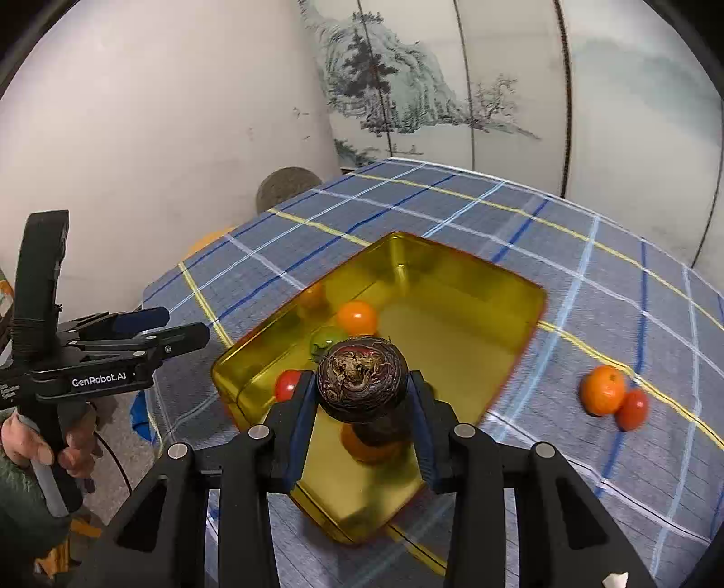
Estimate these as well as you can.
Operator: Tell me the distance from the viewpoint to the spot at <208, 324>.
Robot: 31.5 cm
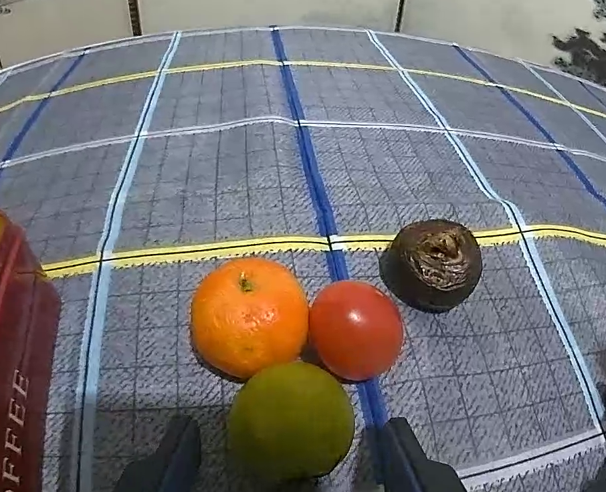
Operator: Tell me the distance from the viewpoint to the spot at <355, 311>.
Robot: 12.5 cm
